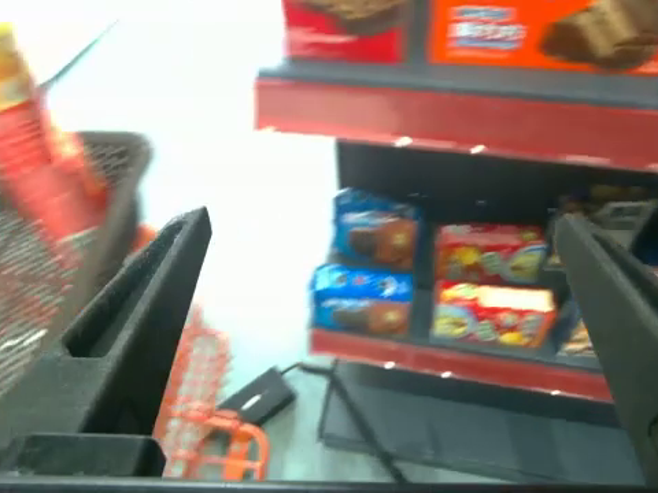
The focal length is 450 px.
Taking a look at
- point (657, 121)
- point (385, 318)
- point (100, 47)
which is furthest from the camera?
point (100, 47)

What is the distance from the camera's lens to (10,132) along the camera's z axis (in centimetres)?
29.1

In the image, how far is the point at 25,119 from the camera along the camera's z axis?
0.294 metres

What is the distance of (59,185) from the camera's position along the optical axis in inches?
12.98

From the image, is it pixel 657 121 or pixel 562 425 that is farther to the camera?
pixel 562 425

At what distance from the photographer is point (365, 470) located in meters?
0.918

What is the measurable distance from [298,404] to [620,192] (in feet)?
2.480

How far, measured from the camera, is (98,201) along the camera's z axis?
365 millimetres

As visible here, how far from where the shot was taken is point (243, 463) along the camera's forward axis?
90.9 centimetres

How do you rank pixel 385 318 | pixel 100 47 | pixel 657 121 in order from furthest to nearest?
pixel 100 47, pixel 385 318, pixel 657 121

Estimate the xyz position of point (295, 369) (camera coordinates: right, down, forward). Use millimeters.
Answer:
(-75, 286, 1066)

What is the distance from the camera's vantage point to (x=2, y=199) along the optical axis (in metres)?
0.441

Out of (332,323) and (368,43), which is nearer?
(368,43)

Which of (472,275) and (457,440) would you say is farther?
(457,440)

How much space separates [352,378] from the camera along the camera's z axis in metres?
0.988

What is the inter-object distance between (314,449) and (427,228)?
1.814 feet

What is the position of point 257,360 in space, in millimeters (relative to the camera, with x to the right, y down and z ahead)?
(-171, 277, 1108)

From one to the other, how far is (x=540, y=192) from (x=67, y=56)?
1951 millimetres

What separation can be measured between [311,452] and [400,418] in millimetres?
201

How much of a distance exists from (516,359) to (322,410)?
471 mm

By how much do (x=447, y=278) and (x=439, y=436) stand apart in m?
0.407

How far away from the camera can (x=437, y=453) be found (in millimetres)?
882

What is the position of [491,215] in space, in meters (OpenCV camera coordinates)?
(0.240, -0.046, 0.658)
